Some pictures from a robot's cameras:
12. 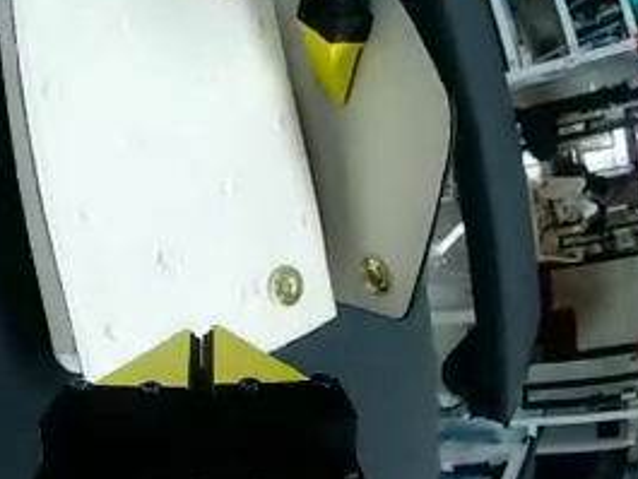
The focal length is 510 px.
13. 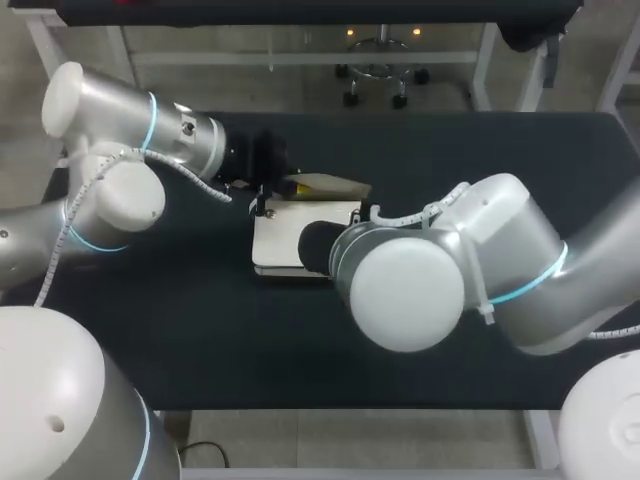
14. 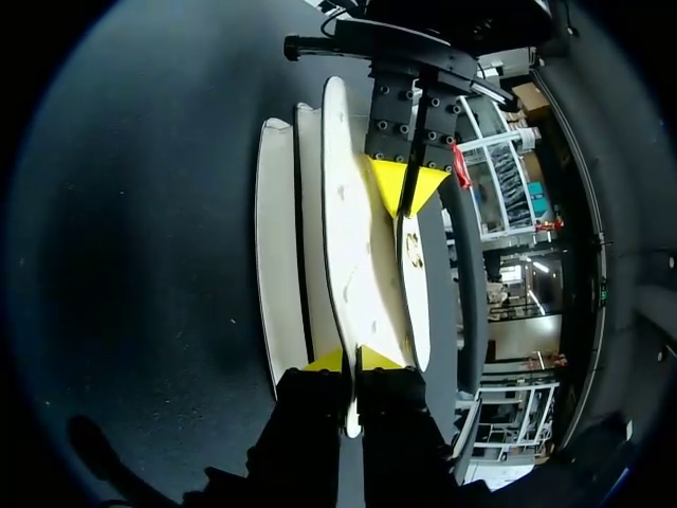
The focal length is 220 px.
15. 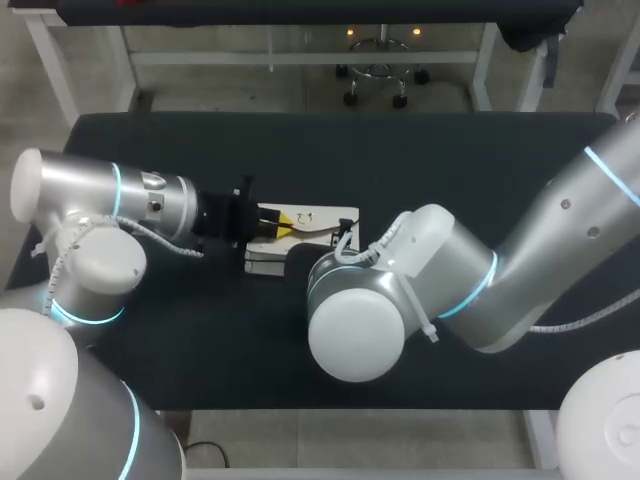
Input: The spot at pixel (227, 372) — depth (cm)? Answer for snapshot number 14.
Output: Looks like 9.7 cm.
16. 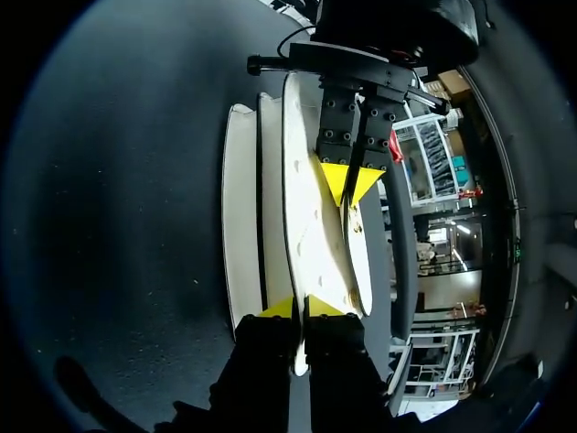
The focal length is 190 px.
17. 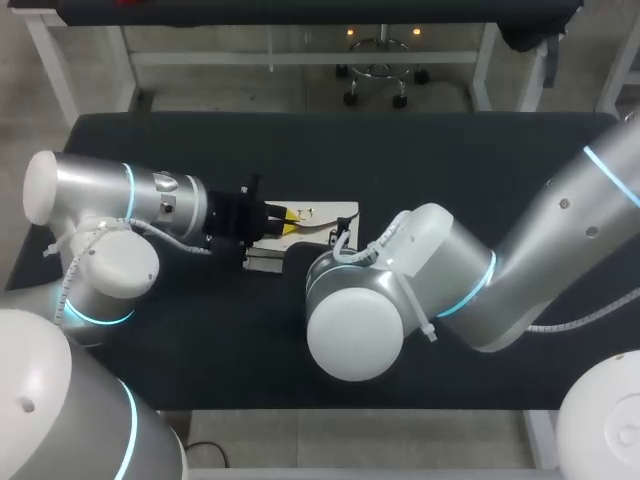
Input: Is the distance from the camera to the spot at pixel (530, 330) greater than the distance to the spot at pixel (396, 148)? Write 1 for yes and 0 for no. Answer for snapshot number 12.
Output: 1
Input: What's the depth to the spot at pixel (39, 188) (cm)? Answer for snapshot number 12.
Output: About 15.4 cm.
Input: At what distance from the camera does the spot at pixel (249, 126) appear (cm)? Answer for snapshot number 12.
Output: Roughly 22.1 cm.
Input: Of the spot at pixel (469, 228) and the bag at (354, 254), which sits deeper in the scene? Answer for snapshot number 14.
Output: The spot at pixel (469, 228), by depth.
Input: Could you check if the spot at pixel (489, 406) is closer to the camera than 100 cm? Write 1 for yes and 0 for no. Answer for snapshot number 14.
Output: 0
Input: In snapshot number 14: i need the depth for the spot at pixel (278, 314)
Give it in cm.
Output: The depth is 12.5 cm.
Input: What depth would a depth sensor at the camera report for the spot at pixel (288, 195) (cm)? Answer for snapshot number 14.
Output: Depth: 13.7 cm.
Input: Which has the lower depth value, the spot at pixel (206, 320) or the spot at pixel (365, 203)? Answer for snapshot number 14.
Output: I'd say the spot at pixel (206, 320).
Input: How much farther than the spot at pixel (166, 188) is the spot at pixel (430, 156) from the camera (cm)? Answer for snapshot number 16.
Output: That's about 191.6 cm.
